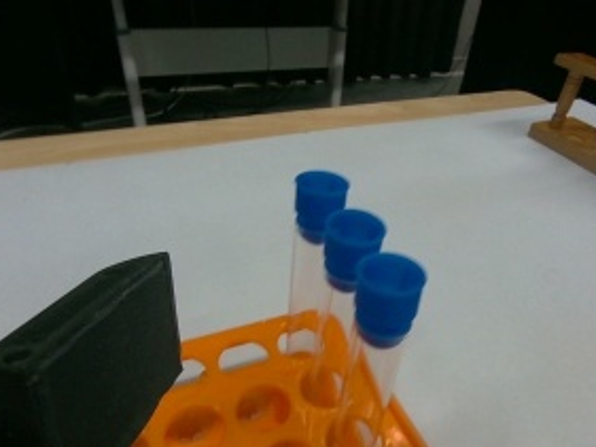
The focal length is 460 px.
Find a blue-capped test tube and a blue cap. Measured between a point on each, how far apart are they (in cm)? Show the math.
Blue-capped test tube: at (355, 227), depth ≈ 12.7 cm
Blue cap: at (391, 278), depth ≈ 11.1 cm
Difference across the image ≈ 1.6 cm
Depth difference = 12.7 − 11.1 = 1.6 cm
Straight-line distance = √(difference across the image² + depth difference²) = √(1.6² + 1.6²) = 2.3 cm
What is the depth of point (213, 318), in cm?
24.6
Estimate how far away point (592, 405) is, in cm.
22.9
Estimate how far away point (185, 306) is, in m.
0.251
